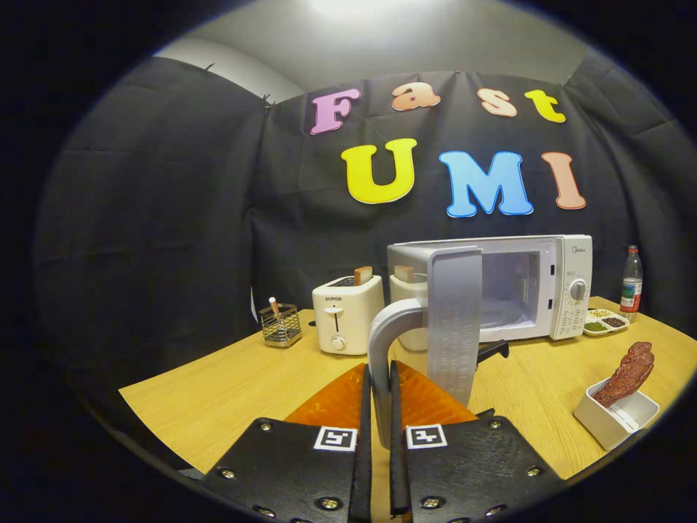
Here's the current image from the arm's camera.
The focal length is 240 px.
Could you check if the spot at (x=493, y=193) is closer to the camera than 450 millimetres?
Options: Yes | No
No
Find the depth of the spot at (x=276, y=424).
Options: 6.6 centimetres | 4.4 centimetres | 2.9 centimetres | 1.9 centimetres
6.6 centimetres
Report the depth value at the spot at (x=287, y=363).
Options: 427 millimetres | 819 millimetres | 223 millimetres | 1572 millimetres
427 millimetres
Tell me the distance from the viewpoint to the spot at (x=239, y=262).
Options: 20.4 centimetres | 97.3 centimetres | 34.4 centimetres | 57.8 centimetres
97.3 centimetres
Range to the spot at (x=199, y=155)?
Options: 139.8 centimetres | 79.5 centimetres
79.5 centimetres
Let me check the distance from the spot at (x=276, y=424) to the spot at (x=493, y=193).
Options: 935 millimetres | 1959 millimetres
935 millimetres
